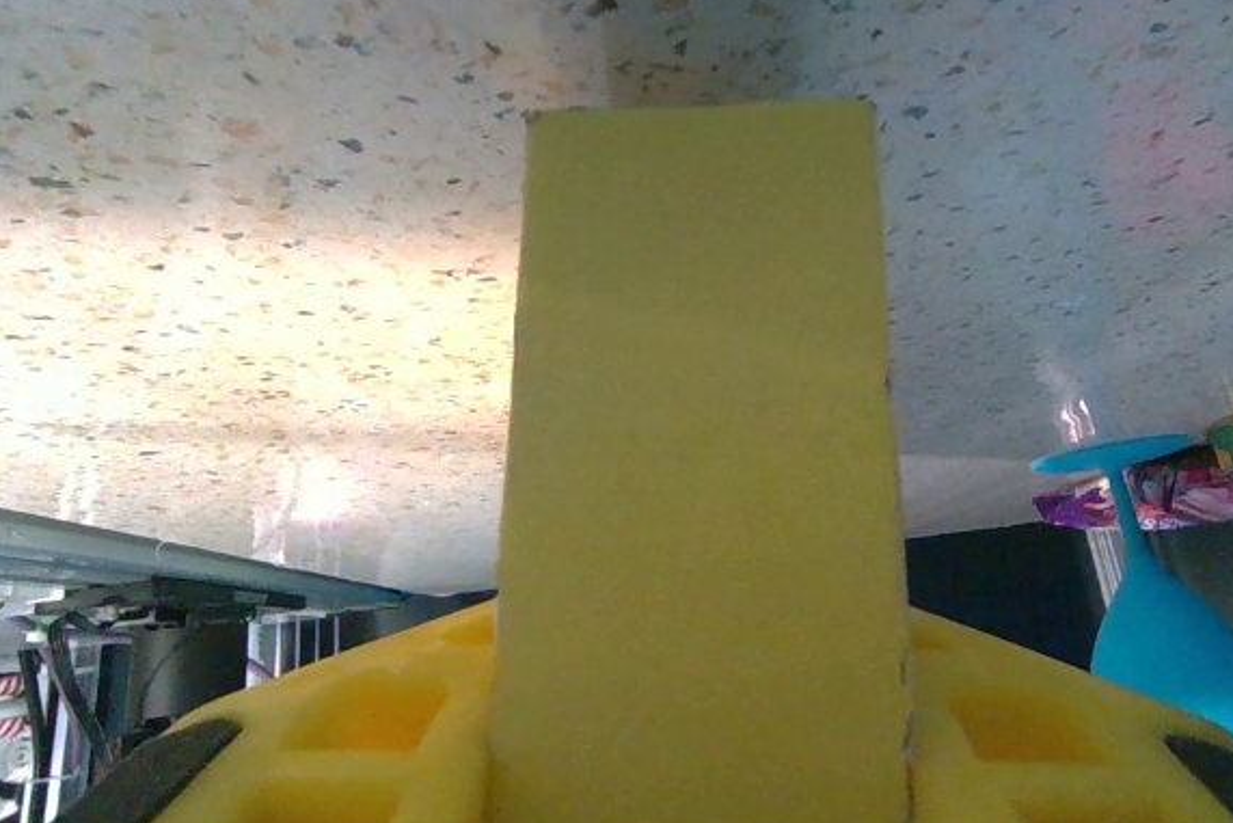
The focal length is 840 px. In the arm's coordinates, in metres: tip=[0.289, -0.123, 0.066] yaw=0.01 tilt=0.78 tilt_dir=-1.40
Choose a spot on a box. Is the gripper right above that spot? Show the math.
Box: pixel (700, 463)
Spot straight below the gripper: (629, 177)
Error right in the image ~ 0.002 m
Error up in the image ~ 0.034 m, ignoring height (the point only appears below the landing spot because of the viewpoint)
Image right, in the arm's axes = (cos(yaw), sin(yaw)) = (cos(0.01), sin(0.01)) = (1.000, 0.010)
Image up, in the arm's axes = (-sin(yaw), cos(yaw)) = (-0.010, 1.000)
Move = error right * image right + error up * image up = 0.002 * (1.000, 0.010) + 0.034 * (-0.010, 1.000) = (0.002, 0.034) m
Goal = tip + move = (0.289, -0.123) + (0.002, 0.034) = (0.291, -0.089) m
Distance to move = sqrt(0.002**2 + 0.034**2) = 0.034 m
Lined up (within 0.02 m)? 0.034 >= 0.02, so no
